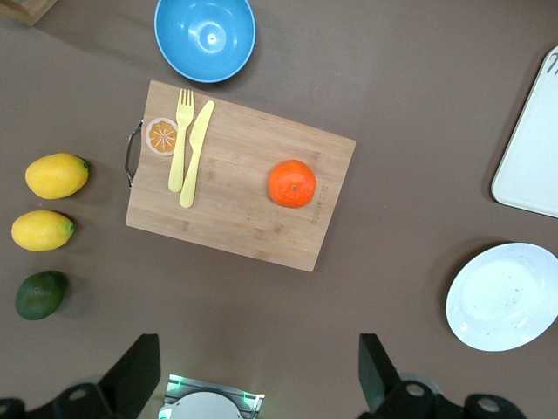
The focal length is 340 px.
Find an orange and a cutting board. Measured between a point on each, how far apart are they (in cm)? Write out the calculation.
Orange: at (291, 183), depth ≈ 49.3 cm
Cutting board: at (233, 217), depth ≈ 56.9 cm
Difference across the image ≈ 10.8 cm
Depth difference = 56.9 - 49.3 = 7.6 cm
Straight-line distance = √(difference across the image² + depth difference²) = √(10.8² + 7.6²) = 13.2 cm
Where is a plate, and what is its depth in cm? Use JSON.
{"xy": [502, 297], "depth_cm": 64.1}
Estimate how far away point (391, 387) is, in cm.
11.2
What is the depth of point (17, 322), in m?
0.615
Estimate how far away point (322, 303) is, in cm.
63.2
